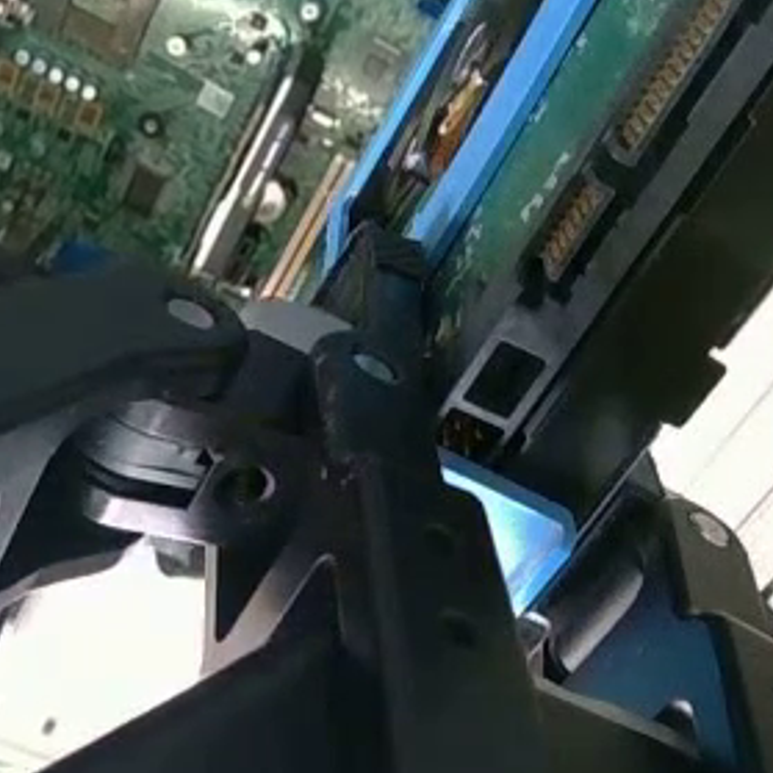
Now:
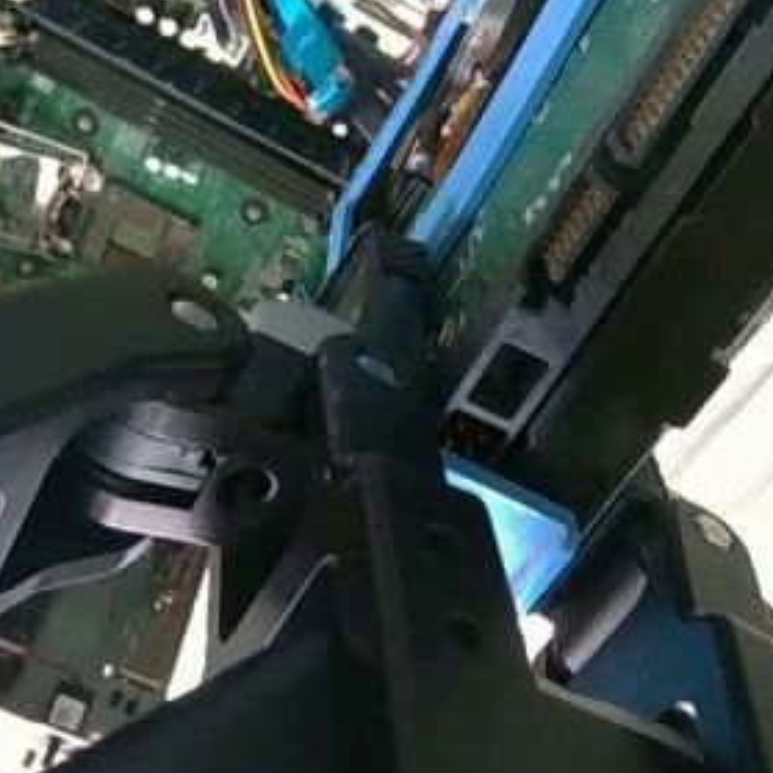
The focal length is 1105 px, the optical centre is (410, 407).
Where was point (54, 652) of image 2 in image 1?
hidden
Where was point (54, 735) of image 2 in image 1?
hidden
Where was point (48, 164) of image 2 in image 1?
out of view
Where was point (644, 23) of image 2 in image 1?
moved
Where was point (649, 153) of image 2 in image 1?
moved
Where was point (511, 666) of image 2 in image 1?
on the gripper
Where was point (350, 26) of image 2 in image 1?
out of view
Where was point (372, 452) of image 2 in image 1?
on the gripper
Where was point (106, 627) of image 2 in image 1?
hidden
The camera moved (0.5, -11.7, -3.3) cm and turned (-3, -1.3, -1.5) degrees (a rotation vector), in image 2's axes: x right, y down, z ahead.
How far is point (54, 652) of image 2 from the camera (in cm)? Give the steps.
Match in image 1: hidden, so can't triangulate
Estimated depth ~ 43.5 cm
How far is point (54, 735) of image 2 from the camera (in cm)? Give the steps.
Match in image 1: hidden, so can't triangulate
Estimated depth ~ 41.1 cm
